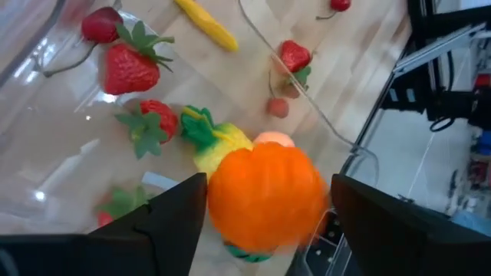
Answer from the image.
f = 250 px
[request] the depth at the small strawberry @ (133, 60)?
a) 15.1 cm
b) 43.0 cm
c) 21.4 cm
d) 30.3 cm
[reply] a
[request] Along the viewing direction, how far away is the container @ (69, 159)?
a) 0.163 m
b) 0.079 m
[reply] a
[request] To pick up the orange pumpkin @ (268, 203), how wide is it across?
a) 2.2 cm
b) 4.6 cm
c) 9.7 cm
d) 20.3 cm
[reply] b
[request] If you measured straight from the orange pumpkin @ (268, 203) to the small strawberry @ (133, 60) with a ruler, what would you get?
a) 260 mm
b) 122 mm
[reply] b
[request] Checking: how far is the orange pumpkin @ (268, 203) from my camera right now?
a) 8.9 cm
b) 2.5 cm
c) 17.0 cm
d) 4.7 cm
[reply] a
